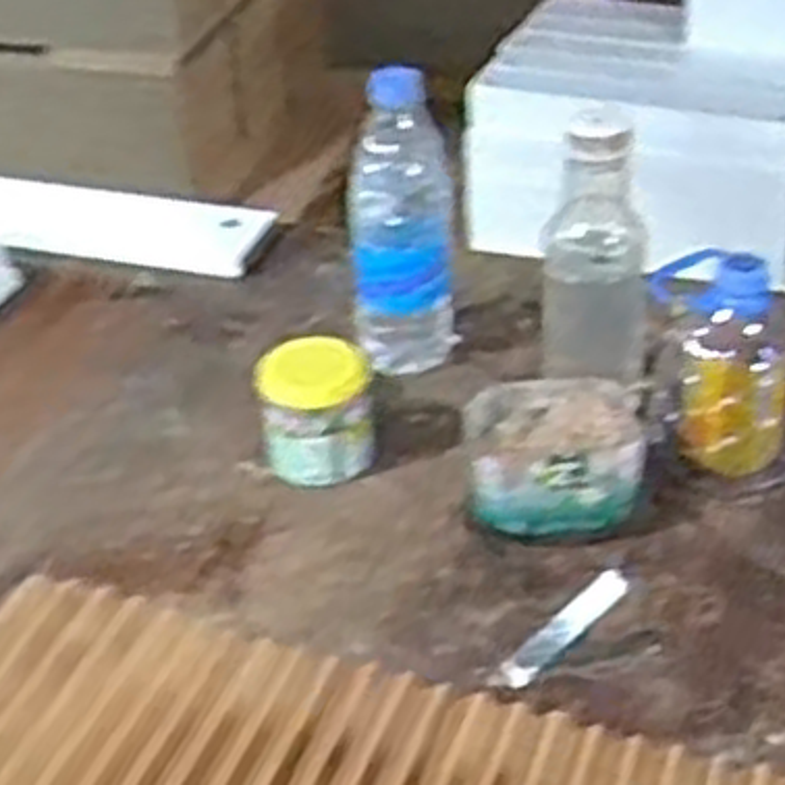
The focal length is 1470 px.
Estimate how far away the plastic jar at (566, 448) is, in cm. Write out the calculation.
Opposite edges: (464, 445), (648, 445)
Actual size ≈ 11.2 cm
Apparent size = 648 - 464 = 184 px
Distance from the camera = focal length · actual size / apparent size = 1470 · 11.2 / 184 = 89.5 cm
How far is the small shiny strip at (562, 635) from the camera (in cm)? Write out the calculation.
Opposite edges: (503, 684), (623, 575)
Actual size ≈ 9.1 cm
Apparent size = √((623 - 503)² + (684 - 575)²) = 162 px
Distance from the camera = focal length · actual size / apparent size = 1470 · 9.1 / 162 = 82.6 cm
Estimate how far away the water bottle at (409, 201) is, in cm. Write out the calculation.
Opposite edges: (392, 66), (403, 375)
Actual size ≈ 21.3 cm
Apparent size = √((403 - 392)² + (375 - 66)²) = 309 px
Distance from the camera = focal length · actual size / apparent size = 1470 · 21.3 / 309 = 101.3 cm
